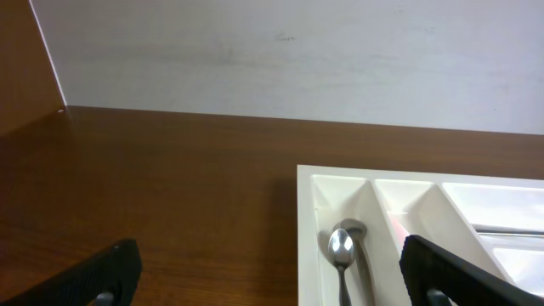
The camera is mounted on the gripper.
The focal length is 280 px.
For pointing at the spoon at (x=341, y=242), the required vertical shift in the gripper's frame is down.
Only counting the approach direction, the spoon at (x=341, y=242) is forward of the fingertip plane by 150 mm.
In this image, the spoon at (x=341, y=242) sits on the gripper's right.
